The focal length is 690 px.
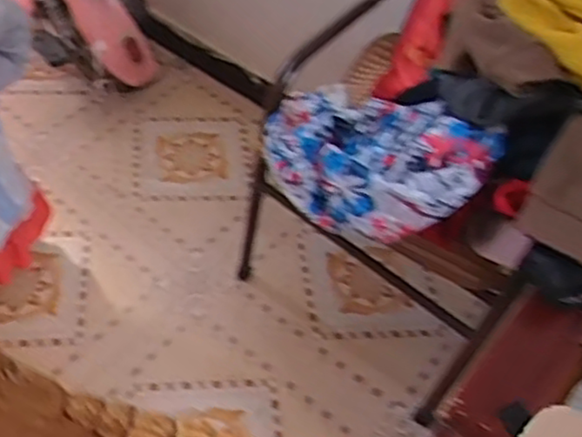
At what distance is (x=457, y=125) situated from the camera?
1104 millimetres

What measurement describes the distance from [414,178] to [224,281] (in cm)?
65.9

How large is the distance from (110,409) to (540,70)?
0.790m

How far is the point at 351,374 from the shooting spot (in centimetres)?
152.1

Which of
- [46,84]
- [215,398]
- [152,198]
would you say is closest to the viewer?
[215,398]

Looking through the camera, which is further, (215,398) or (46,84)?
(46,84)

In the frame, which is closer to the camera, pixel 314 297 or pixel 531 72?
pixel 531 72

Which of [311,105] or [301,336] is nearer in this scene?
[311,105]

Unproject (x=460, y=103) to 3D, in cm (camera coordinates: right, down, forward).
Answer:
(26.4, -18.0, 110.7)

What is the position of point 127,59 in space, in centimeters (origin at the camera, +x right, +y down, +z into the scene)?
(-41.5, -40.3, 172.1)

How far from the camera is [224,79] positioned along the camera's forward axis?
2.107 metres

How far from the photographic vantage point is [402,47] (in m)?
1.385

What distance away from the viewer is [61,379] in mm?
1404

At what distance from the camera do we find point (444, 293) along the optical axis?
1.738 m

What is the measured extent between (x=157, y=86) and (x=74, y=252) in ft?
2.136

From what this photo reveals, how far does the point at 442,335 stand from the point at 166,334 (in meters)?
0.633

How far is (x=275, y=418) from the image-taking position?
1411 millimetres

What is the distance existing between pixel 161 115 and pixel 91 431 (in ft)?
4.855

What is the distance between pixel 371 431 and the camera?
144.2 cm

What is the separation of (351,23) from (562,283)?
77.4 centimetres

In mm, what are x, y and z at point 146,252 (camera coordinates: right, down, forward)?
(-350, 81, 1639)

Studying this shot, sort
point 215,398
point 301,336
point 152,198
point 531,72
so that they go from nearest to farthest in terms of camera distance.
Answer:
point 531,72
point 215,398
point 301,336
point 152,198

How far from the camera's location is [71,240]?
161.4cm
